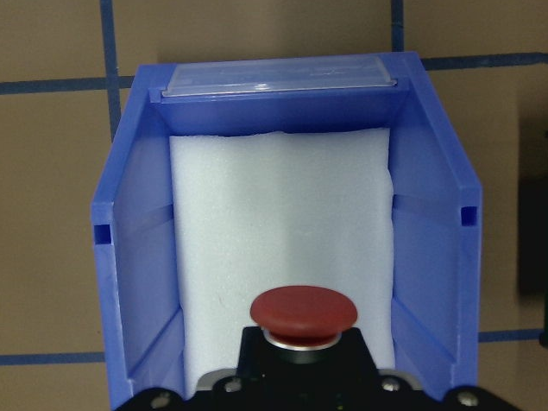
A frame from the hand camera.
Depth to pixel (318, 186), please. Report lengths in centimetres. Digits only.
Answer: 31.2
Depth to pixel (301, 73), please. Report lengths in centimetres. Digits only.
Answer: 27.9
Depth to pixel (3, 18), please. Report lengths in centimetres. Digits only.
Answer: 33.0
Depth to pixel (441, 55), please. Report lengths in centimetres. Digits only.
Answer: 33.3
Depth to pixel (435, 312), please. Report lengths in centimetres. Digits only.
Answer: 24.0
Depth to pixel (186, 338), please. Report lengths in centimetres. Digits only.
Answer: 32.4
